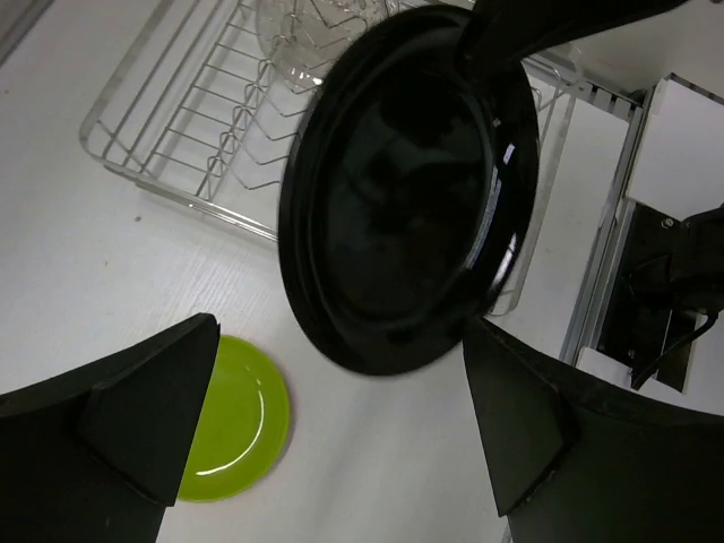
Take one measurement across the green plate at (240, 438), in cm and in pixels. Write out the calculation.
Real size: about 13.7 cm
Edges: (223, 498), (263, 353)
Size in the image = sqrt((263 - 223)^2 + (498 - 353)^2) = 150 px
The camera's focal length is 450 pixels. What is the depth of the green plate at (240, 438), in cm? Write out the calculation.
Distance = focal length * real size / size in the image = 450 * 13.7 / 150 = 41.1 cm
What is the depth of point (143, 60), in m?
0.51
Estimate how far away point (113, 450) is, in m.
0.09
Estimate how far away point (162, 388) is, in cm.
11.1
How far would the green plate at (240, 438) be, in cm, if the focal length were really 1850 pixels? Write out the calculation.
Distance = focal length * real size / size in the image = 1850 * 13.7 / 150 = 169.0 cm
